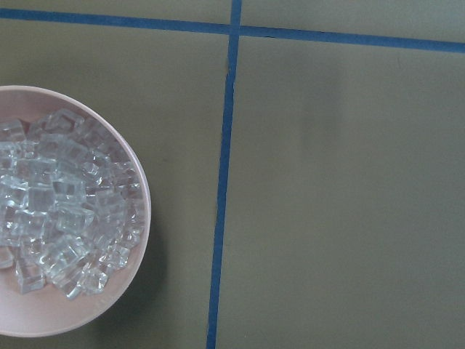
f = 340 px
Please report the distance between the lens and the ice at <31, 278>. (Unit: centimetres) Its depth is about 31.9 centimeters.
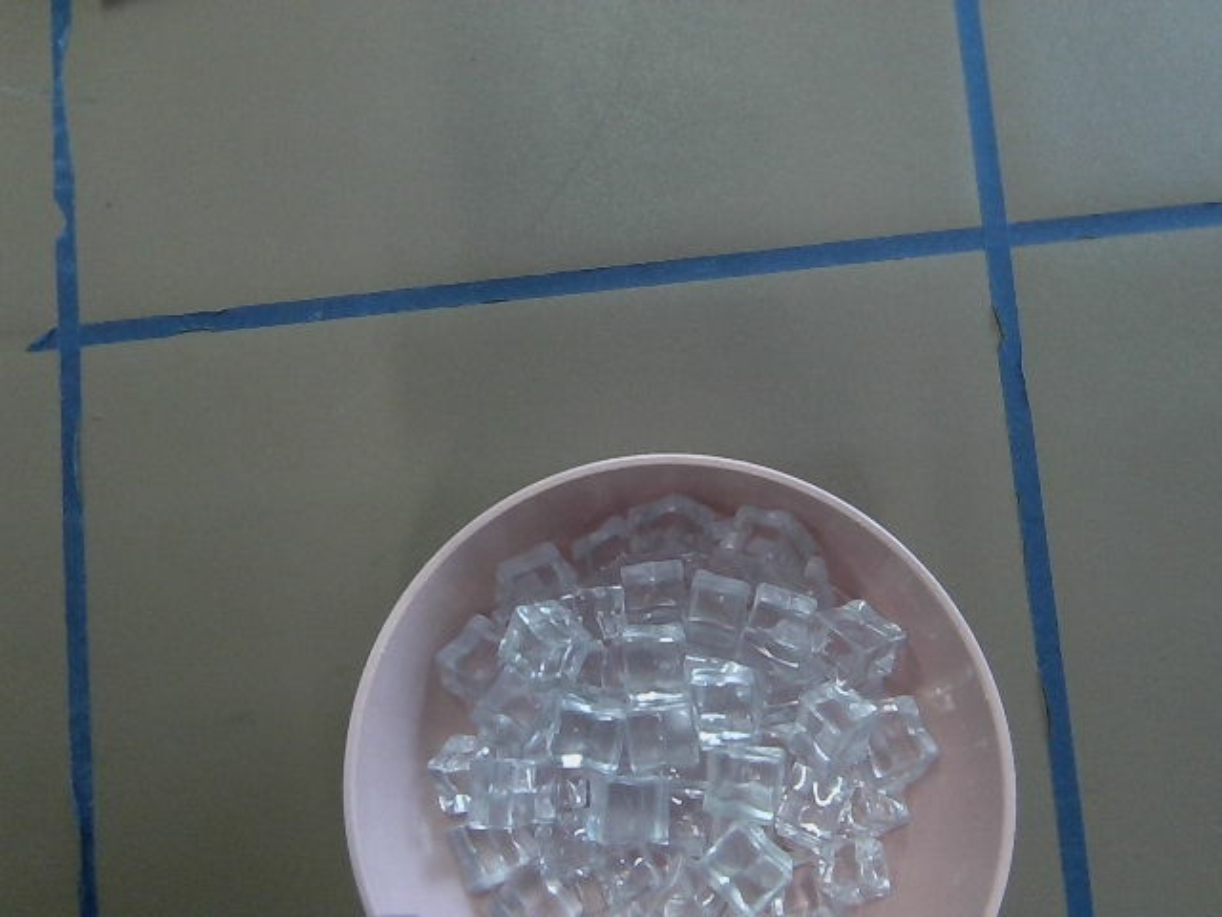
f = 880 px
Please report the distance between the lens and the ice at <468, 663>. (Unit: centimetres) Its depth is about 32.1 centimeters.
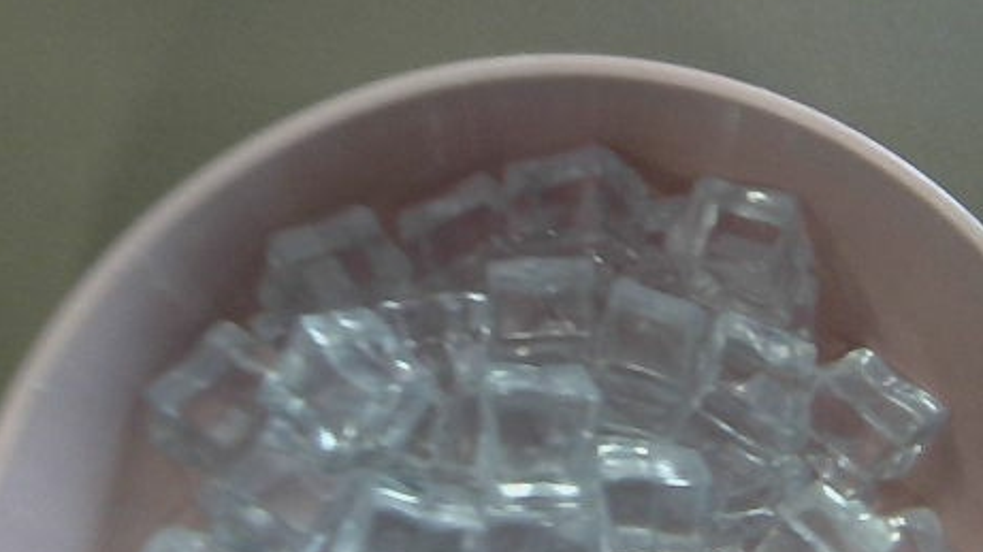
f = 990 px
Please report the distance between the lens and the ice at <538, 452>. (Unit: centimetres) Its depth is about 20.1 centimeters.
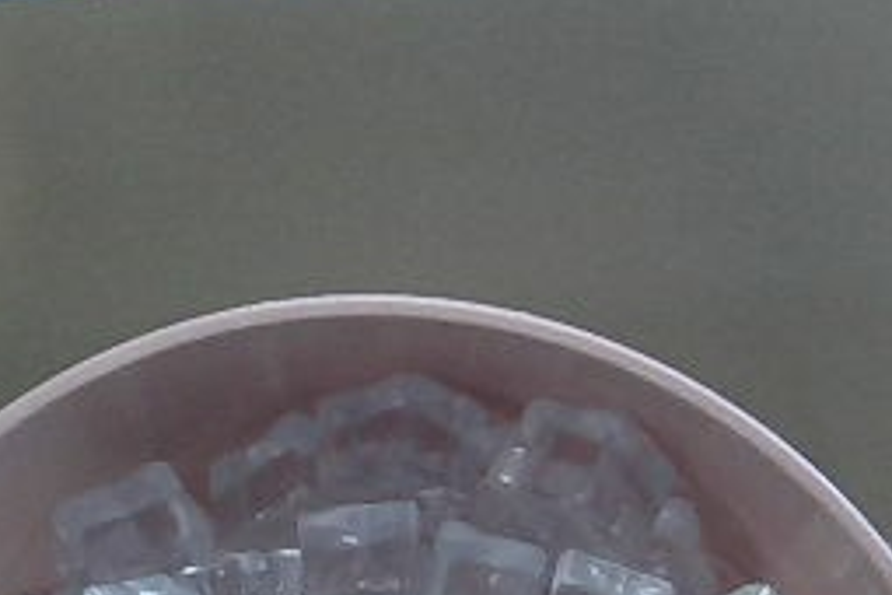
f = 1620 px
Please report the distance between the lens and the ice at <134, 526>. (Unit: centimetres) Its depth is about 30.7 centimeters.
